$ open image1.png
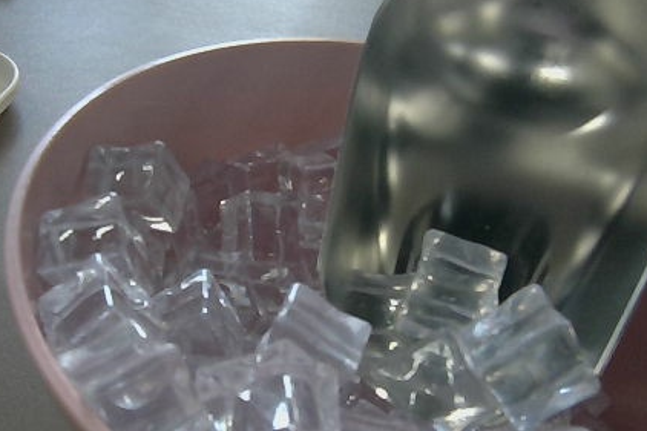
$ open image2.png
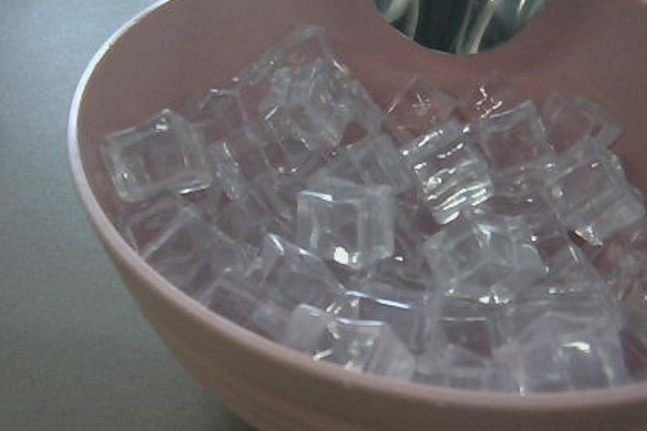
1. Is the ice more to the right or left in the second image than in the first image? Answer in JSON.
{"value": "left"}
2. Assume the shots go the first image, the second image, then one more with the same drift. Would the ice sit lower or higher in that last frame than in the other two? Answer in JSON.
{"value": "higher"}
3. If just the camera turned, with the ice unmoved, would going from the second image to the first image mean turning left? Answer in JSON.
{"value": "yes"}
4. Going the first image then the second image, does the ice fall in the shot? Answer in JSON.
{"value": "no"}
